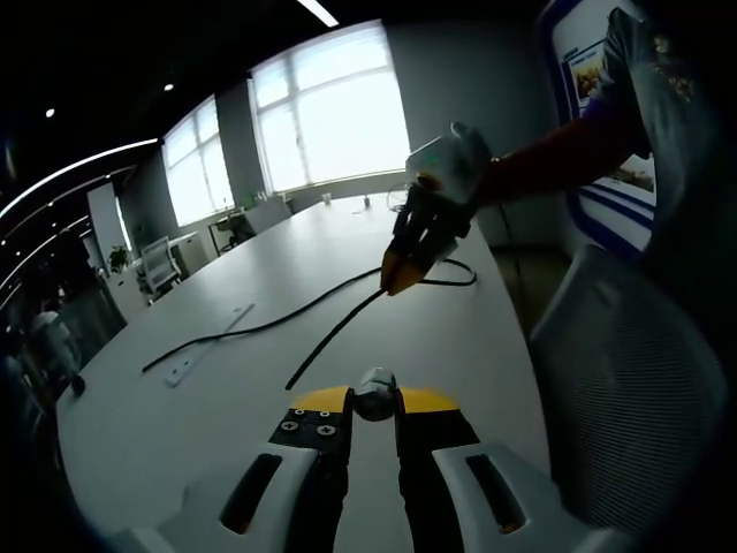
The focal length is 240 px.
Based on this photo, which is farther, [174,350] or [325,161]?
[325,161]

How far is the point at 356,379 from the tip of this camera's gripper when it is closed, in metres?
0.210

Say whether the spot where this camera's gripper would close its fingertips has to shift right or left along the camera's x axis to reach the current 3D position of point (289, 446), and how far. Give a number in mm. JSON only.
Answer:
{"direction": "left", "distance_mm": 29}

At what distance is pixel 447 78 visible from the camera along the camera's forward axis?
1600mm

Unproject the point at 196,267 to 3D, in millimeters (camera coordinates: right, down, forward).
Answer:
(-2542, -166, 2851)

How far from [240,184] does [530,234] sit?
3627 mm

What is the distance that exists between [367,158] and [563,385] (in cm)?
250.7

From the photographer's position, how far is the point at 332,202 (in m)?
1.968

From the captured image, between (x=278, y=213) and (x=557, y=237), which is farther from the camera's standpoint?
(x=557, y=237)

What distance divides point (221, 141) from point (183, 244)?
1.562 meters

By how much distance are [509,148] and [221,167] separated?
144.84 inches

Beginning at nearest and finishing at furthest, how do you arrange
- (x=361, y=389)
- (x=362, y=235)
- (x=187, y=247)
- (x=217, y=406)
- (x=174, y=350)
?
(x=361, y=389) → (x=217, y=406) → (x=174, y=350) → (x=362, y=235) → (x=187, y=247)

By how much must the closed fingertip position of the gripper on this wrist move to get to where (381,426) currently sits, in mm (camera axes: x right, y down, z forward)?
(7, 107, 122)

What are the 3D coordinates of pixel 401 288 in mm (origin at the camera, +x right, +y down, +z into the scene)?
(33, 11, 277)

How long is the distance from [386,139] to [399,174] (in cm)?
38.5

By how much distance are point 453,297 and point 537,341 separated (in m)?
0.187

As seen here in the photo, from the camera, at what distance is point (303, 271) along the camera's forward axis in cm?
68.5

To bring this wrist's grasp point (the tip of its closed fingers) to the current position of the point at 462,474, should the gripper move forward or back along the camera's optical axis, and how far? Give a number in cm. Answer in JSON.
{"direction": "back", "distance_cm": 7.1}

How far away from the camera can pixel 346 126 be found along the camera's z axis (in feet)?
7.105

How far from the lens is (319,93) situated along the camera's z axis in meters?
2.039

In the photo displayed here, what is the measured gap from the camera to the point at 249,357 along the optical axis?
376 millimetres

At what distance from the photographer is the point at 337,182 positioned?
2.454 meters

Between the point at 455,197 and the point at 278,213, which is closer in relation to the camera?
the point at 455,197

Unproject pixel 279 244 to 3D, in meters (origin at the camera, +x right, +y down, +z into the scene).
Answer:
(-0.418, -0.155, 1.032)

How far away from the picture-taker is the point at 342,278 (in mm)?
602

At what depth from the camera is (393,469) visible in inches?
7.39

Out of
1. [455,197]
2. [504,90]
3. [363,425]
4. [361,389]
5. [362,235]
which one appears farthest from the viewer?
[504,90]
